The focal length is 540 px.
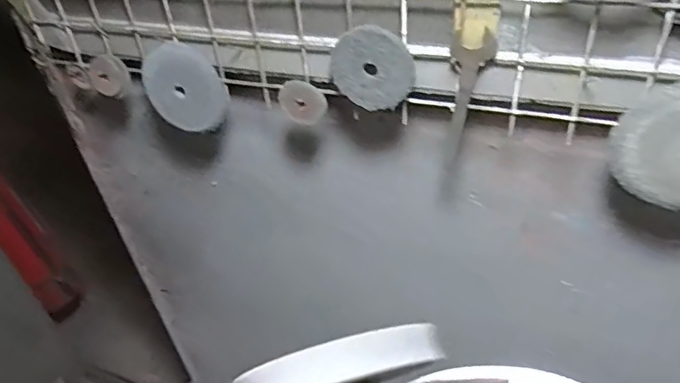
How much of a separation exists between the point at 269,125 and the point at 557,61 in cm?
35.0

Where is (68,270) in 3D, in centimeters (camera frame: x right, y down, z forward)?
(-91.4, 26.5, 181.2)

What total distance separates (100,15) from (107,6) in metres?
0.016

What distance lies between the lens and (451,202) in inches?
27.97

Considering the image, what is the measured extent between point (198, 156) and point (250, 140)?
0.112 meters

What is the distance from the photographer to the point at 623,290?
705 mm

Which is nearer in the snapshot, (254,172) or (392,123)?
(392,123)

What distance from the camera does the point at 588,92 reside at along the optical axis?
0.490 m

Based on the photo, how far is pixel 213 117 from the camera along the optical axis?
25.90 inches

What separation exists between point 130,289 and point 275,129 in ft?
4.501

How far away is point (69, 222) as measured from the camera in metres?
1.778

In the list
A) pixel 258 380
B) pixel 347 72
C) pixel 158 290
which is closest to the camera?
pixel 258 380

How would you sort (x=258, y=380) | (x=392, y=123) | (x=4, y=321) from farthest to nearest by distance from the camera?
1. (x=4, y=321)
2. (x=392, y=123)
3. (x=258, y=380)

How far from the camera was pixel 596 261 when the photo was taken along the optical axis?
69.2 centimetres

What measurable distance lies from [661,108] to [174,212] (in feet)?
2.382

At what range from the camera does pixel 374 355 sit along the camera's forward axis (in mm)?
346

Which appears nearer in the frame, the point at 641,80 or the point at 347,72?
the point at 641,80

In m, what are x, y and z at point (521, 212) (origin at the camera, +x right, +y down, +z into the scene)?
(0.230, 0.026, 0.682)

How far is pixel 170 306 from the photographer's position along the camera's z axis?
1.079 metres

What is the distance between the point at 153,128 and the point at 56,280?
129.5 centimetres

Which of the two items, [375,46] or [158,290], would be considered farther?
[158,290]

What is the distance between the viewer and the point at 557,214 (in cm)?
66.0

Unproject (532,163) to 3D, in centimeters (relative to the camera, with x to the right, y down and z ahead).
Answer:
(22.0, -3.2, 61.5)
